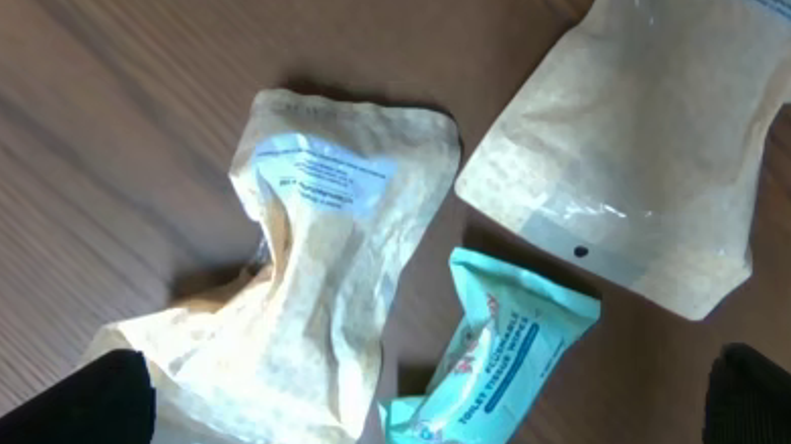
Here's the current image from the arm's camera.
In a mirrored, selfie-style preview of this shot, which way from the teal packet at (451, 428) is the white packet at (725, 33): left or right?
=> Left
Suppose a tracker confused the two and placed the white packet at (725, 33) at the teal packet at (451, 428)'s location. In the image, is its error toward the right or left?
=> Left
